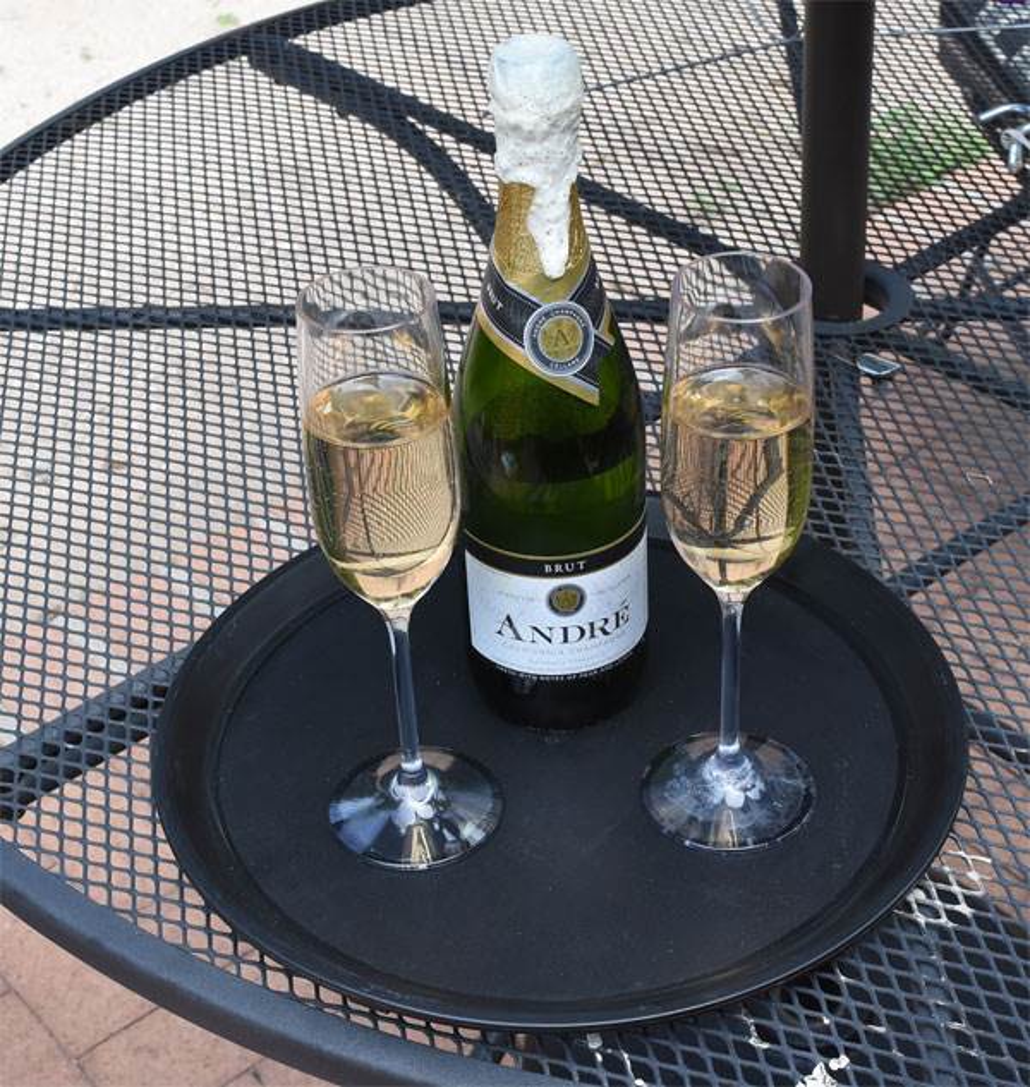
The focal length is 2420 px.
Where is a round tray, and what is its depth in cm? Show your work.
Location: (565, 801)
Edge pixels: (160, 807), (957, 787)
Size in the image = √((957 - 160)² + (807 - 787)²) = 797 px
Actual size ≈ 34.2 cm
Distance from the camera = focal length · actual size / size in the image = 2420 · 34.2 / 797 = 103.8 cm
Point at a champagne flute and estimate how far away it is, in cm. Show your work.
Location: (390, 534)
Edge pixels: (364, 272), (421, 864)
Size in the image = √((421 - 364)² + (864 - 272)²) = 595 px
Actual size ≈ 23.9 cm
Distance from the camera = focal length · actual size / size in the image = 2420 · 23.9 / 595 = 97.2 cm
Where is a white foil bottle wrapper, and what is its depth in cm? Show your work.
Location: (539, 133)
Edge pixels: (529, 35), (553, 279)
Size in the image = √((553 - 529)² + (279 - 35)²) = 245 px
Actual size ≈ 9.3 cm
Distance from the camera = focal length · actual size / size in the image = 2420 · 9.3 / 245 = 91.9 cm
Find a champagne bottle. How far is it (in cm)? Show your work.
Location: (550, 426)
Edge pixels: (534, 35), (560, 725)
Size in the image = √((560 - 534)² + (725 - 35)²) = 690 px
Actual size ≈ 30.2 cm
Distance from the camera = focal length · actual size / size in the image = 2420 · 30.2 / 690 = 105.9 cm
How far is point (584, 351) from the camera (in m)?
1.06
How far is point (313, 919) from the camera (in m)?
0.99
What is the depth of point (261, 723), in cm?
109.6
